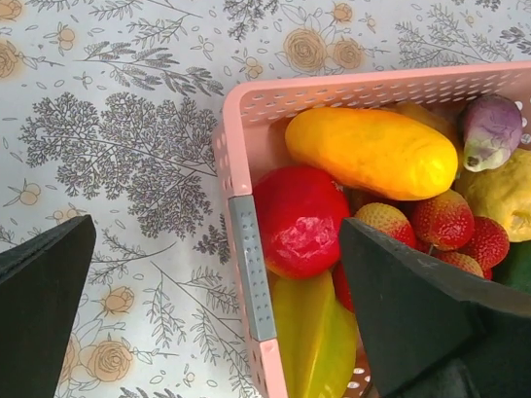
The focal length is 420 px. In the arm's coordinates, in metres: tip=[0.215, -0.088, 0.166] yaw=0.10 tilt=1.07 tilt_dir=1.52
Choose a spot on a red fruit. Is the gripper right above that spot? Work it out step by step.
Red fruit: pixel (300, 199)
Going straight down, the gripper lands at: (156, 238)
Gap right in the picture ≈ 0.078 m
Gap up in the picture ≈ 0.023 m
Picture right, in the arm's axes = (cos(yaw), sin(yaw)) = (cos(0.10), sin(0.10)) = (0.995, 0.100)
Picture up, in the arm's axes = (-sin(yaw), cos(yaw)) = (-0.100, 0.995)
Move = gap right × picture right + gap up × picture up = 0.078 × (0.995, 0.100) + 0.023 × (-0.100, 0.995) = (0.075, 0.031) m
New position = tip + move = (0.215, -0.088) + (0.075, 0.031) = (0.290, -0.057) m
Distance to move = √(0.075² + 0.031²) = 0.081 m
Lined up (within 0.02 m)? 0.081 ≥ 0.02, so no
